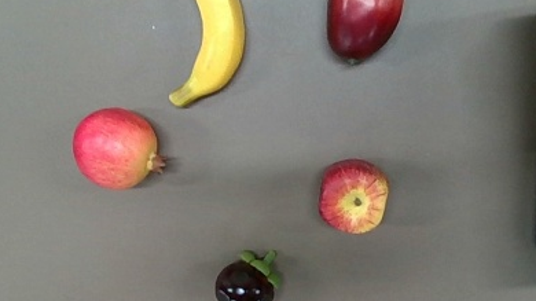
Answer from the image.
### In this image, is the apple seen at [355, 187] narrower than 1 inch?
No.

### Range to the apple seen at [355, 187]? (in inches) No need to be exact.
Approximately 19 inches.

